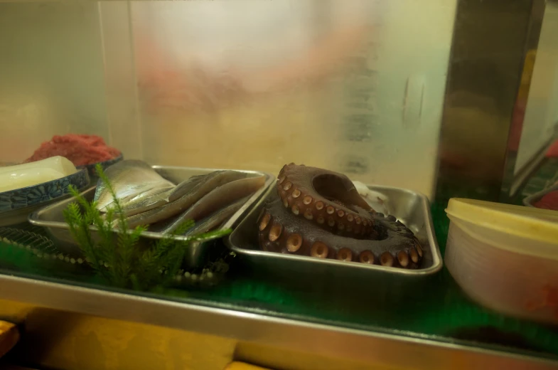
please estimate depth for the fern garnish at pixel x=125, y=242
Options: 84.7 centimeters | 38.8 centimeters
38.8 centimeters
The octopus tentacle at pixel x=333, y=244 or the raw fish fillet at pixel x=185, y=198, which one's closer?
Options: the raw fish fillet | the octopus tentacle
the octopus tentacle
What's the distance from my viewpoint to the boiled octopus at pixel x=331, y=221?
Options: 23.8 centimeters | 42.6 centimeters | 76.4 centimeters
42.6 centimeters
